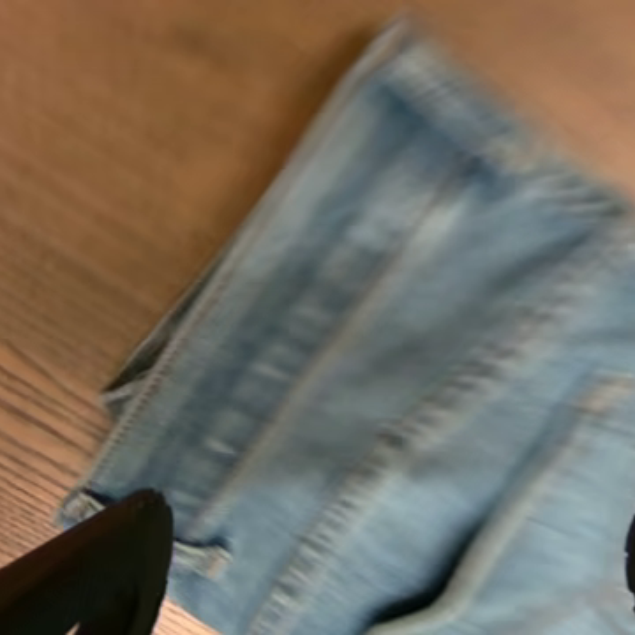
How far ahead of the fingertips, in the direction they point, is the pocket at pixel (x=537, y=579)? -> 3.4 inches.
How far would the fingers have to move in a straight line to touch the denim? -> 4.6 inches.
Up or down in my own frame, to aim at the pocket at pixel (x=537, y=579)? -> Down.
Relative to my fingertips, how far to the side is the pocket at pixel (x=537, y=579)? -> Right: 2.1 inches.
